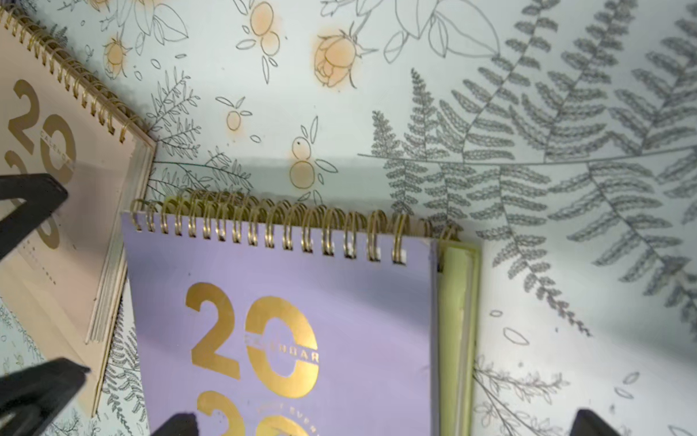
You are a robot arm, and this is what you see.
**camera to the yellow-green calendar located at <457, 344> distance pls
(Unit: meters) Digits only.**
0.12

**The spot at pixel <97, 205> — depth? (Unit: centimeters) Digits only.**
22

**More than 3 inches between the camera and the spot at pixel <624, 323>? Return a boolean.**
True

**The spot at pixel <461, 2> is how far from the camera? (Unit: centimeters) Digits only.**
12

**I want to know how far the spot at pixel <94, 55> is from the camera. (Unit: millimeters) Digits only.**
226

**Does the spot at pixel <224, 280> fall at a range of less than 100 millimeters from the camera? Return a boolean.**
False

